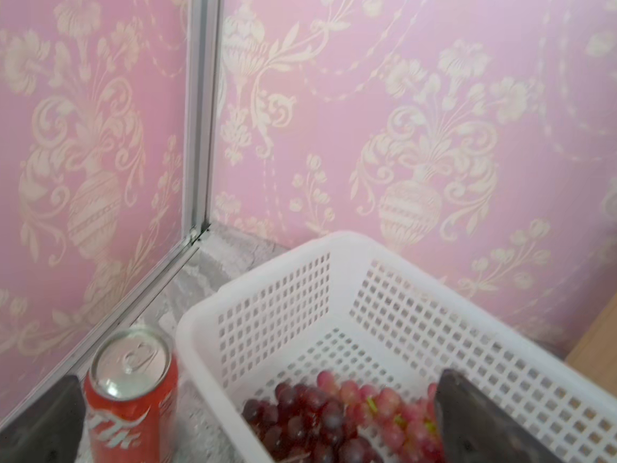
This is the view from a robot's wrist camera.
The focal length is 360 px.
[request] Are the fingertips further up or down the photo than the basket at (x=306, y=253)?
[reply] Down
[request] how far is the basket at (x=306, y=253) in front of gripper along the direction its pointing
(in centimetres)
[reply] 26.5 cm
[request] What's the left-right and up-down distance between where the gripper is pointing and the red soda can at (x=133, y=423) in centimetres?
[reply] Left: 8.4 cm, down: 14.9 cm
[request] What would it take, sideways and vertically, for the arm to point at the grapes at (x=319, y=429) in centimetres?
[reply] Right: 4.7 cm, down: 20.8 cm
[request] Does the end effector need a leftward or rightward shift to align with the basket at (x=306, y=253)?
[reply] Right
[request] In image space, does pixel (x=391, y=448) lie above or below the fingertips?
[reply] Below
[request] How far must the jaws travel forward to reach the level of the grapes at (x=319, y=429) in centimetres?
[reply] 11.3 cm
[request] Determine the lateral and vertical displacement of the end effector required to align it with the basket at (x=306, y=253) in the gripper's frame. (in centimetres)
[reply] Right: 5.1 cm, down: 15.7 cm
